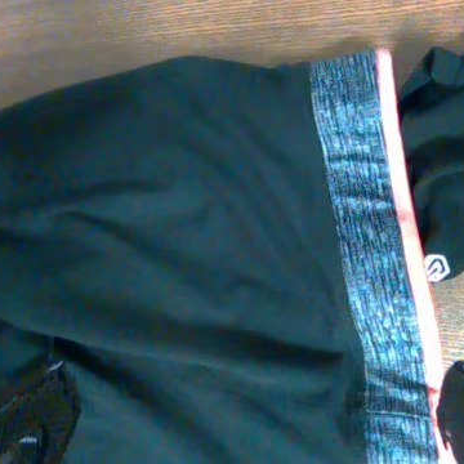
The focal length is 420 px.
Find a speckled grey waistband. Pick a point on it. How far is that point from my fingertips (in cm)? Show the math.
Where the fingertips would meet: at (255, 384), depth ≈ 9.5 cm
Speckled grey waistband: at (344, 76), depth ≈ 23.1 cm
Ahead = object depth - fingertip depth = 23.1 - 9.5 = 13.6 cm
Right of the fingertips ≈ 4.9 cm
Down from the fingertips ≈ -12.0 cm
Straight-line distance = sqrt(ahead^2 + right^2 + down^2) = sqrt(13.6^2 + 4.9^2 + (-12.0)^2) = 18.8 cm
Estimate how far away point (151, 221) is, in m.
0.286
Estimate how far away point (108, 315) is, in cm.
28.4
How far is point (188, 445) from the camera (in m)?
0.266
